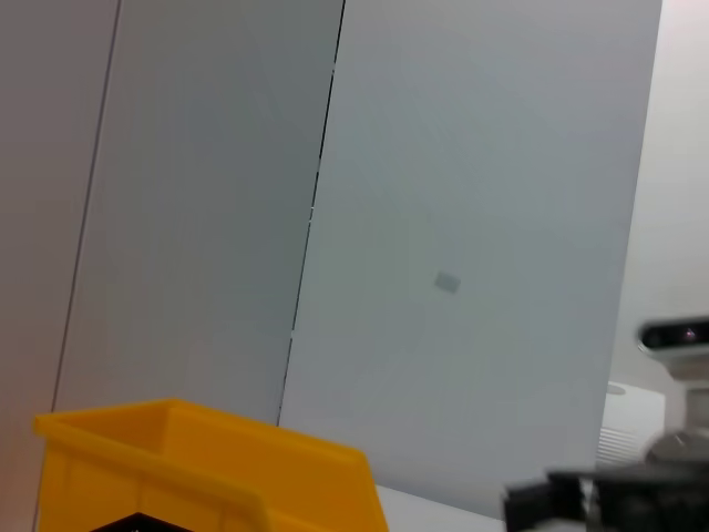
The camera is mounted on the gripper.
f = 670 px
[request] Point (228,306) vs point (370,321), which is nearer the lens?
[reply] Point (228,306) is in front.
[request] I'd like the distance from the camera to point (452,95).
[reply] Maybe 85.7 cm.
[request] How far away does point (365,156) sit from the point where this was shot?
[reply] Depth: 89.0 cm.
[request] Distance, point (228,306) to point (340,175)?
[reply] Best guess: 25.6 cm.
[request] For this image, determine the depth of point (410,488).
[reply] I'd estimate 84.7 cm.
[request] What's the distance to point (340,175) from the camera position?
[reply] Its depth is about 89.9 cm.
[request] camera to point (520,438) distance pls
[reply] Looks like 81.2 cm.
